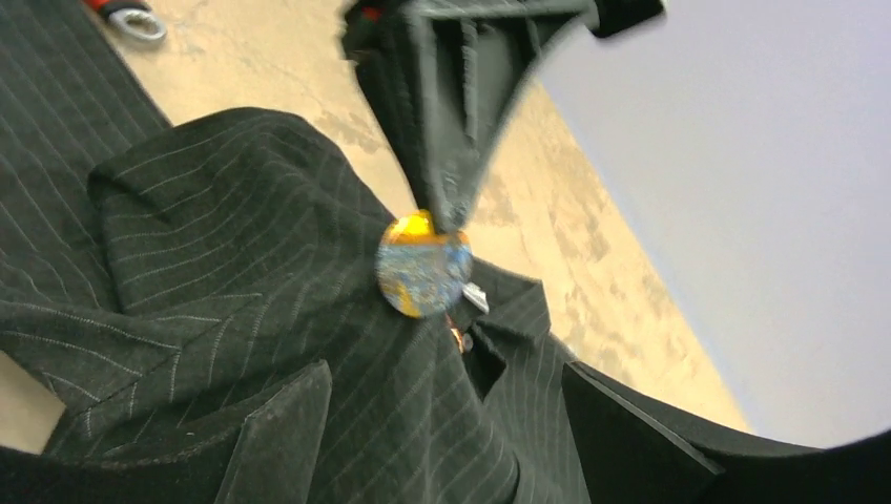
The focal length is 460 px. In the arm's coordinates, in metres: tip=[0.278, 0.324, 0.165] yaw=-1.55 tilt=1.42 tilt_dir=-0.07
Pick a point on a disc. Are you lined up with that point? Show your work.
Disc: at (425, 259)
Going straight down, the gripper lands at: (385, 414)
Gap right in the image ≈ -0.006 m (measured parallel to the ground, though from here the point appears right of the landing spot)
Gap up in the image ≈ 0.046 m
Image right, in the arm's axes = (cos(yaw), sin(yaw)) = (cos(-1.55), sin(-1.55)) = (0.021, -1.000)
Image up, in the arm's axes = (-sin(yaw), cos(yaw)) = (1.000, 0.021)
Move = gap right × image right + gap up × image up = -0.006 × (0.021, -1.000) + 0.046 × (1.000, 0.021) = (0.046, 0.007) m
New position = tip + move = (0.278, 0.324) + (0.046, 0.007) = (0.324, 0.331) m
Distance to move = √(0.046² + 0.007²) = 0.047 m
Lined up (within 0.02 m)? 0.047 ≥ 0.02, so no
